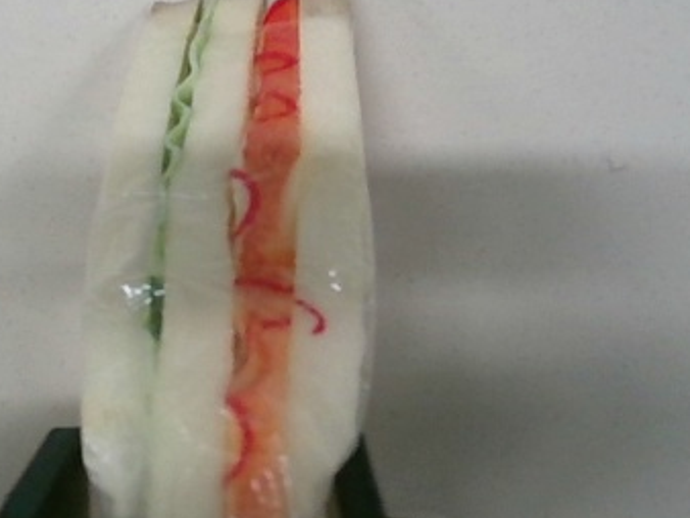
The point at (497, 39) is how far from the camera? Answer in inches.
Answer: 7.7 inches
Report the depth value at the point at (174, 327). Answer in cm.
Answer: 13.4 centimetres
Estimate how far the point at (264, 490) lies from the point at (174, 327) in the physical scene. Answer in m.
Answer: 0.031 metres
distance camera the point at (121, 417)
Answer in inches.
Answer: 5.3 inches
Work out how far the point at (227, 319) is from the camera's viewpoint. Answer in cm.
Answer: 13.5 centimetres
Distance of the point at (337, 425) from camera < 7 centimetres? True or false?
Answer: False
